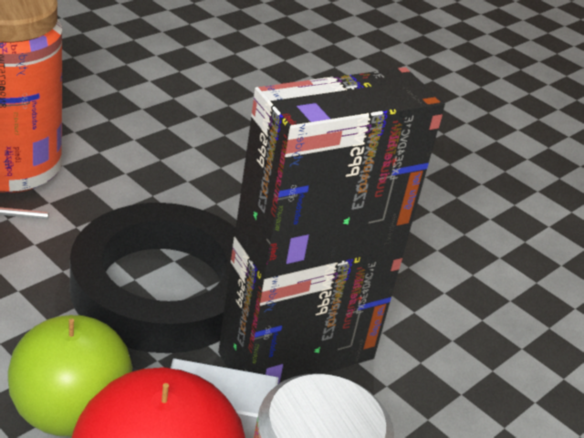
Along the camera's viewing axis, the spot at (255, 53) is 87.6 centimeters out.
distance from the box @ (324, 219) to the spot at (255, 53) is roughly 41.5 centimeters
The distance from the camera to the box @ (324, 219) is 49.2 centimeters.
